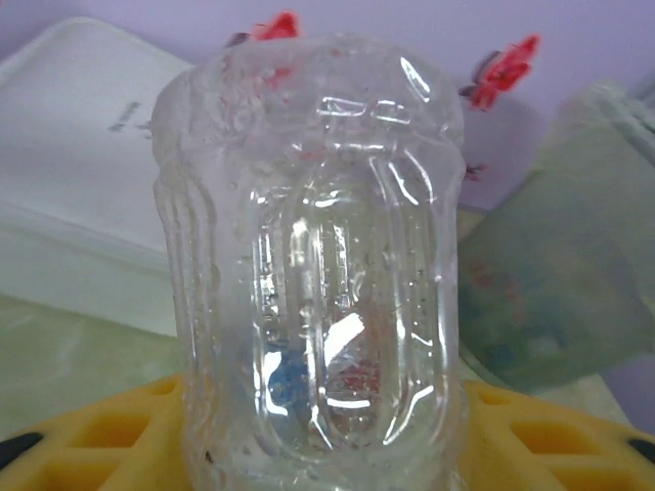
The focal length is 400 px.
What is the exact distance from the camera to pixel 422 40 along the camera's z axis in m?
0.49

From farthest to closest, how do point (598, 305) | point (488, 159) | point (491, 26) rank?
point (488, 159)
point (491, 26)
point (598, 305)

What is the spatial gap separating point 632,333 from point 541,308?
0.08 metres

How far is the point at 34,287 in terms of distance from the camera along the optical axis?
274 mm

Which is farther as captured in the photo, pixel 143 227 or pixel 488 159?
pixel 488 159

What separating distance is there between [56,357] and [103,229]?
0.335 feet

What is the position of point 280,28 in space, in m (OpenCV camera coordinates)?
(-0.051, -0.235, 0.433)

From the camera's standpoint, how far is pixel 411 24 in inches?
18.49

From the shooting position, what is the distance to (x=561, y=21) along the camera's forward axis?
20.49 inches

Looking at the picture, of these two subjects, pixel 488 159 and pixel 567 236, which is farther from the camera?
pixel 488 159

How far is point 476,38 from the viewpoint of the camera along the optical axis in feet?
1.67

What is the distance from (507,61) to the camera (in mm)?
549

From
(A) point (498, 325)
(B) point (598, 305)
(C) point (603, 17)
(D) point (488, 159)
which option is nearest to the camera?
(B) point (598, 305)

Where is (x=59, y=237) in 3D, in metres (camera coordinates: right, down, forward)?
(-0.160, -0.004, 0.238)

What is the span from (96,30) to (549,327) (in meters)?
0.53

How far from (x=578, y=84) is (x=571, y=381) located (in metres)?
0.45

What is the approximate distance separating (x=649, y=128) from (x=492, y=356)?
0.27m

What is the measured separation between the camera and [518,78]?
0.58 m

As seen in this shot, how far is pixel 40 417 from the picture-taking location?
25.1 cm

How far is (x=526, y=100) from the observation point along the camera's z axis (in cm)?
61.6

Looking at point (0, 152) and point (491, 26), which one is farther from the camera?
point (491, 26)

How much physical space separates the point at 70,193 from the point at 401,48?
0.40m

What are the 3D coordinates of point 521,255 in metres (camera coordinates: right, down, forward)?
(0.202, 0.011, 0.417)
